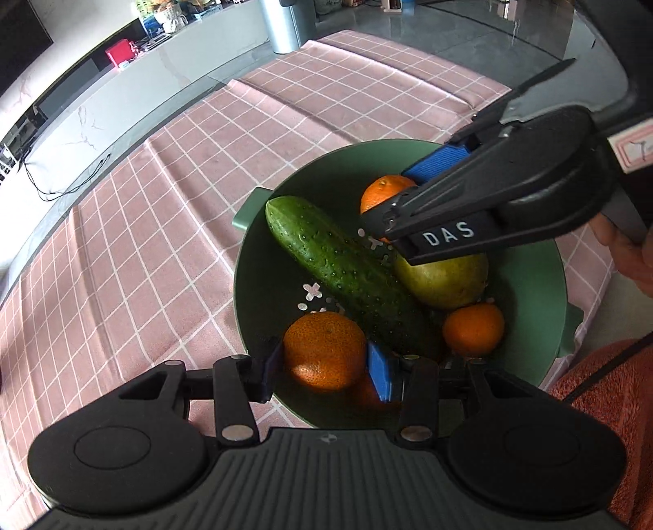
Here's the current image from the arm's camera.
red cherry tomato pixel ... red cherry tomato not visible
round green plastic colander bowl (x, y) ... 543,285
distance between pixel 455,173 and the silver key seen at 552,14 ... no silver key in view
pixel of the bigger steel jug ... no bigger steel jug in view
